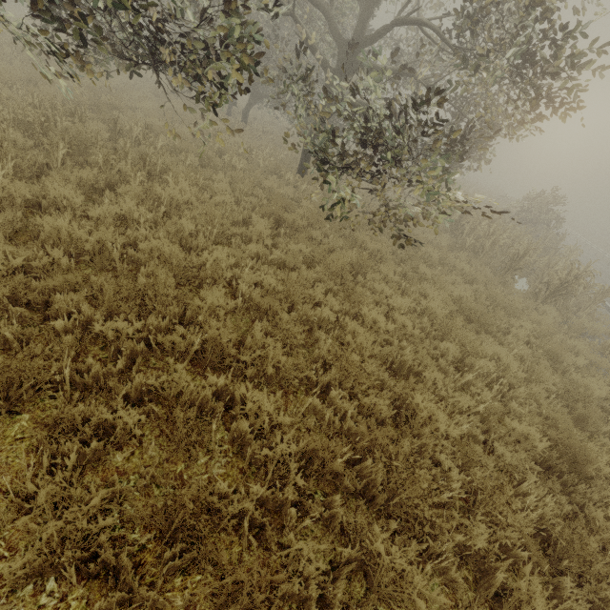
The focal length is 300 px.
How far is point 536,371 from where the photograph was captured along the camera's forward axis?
626 centimetres

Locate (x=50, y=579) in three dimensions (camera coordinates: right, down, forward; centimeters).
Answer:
(-175, 189, 210)

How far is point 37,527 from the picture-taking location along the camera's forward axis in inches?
75.5

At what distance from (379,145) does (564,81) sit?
364 cm

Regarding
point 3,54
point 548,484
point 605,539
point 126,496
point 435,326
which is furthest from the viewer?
point 3,54

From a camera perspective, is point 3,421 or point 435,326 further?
point 435,326

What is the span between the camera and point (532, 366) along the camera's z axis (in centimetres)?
675

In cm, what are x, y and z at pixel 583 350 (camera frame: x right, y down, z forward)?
(756, 123, 827)

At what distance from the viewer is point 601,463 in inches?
172

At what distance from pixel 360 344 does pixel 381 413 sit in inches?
43.6

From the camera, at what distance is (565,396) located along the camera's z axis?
248 inches

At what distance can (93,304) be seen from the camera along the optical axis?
365cm

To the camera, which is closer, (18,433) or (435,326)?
(18,433)

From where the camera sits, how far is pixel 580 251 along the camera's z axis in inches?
616

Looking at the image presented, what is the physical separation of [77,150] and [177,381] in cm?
616

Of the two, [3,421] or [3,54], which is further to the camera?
[3,54]

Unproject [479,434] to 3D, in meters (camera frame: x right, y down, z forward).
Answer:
(2.58, 1.91, 4.50)

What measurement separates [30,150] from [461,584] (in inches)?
388

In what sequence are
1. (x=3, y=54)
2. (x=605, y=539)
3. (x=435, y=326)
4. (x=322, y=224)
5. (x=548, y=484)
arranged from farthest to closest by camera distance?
(x=3, y=54)
(x=322, y=224)
(x=435, y=326)
(x=548, y=484)
(x=605, y=539)

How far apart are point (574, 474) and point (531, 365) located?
2.35m

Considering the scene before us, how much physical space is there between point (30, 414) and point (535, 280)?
1566 cm

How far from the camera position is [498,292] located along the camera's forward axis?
880cm

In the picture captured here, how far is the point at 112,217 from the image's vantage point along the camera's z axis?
5.23 meters
